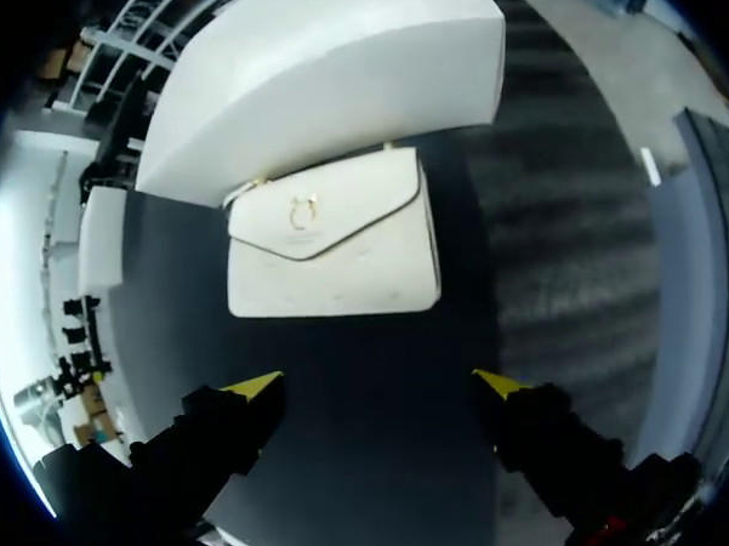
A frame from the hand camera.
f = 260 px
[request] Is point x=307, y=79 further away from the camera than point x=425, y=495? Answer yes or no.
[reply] No.
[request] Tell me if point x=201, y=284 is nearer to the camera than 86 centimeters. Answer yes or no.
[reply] Yes.
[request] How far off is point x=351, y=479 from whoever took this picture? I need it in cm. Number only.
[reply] 26.0
